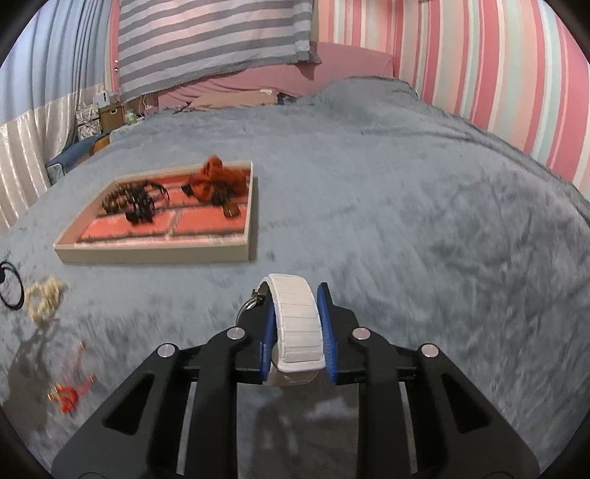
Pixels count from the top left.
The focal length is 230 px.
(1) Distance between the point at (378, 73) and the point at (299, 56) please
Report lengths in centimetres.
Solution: 68.4 cm.
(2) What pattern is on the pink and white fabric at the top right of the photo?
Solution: vertical stripes
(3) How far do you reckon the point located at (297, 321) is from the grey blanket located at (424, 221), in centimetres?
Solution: 28.4 cm.
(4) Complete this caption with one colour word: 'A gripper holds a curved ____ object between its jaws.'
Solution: white
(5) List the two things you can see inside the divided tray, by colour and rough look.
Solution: dark bundle, orange-brown fabric bunch
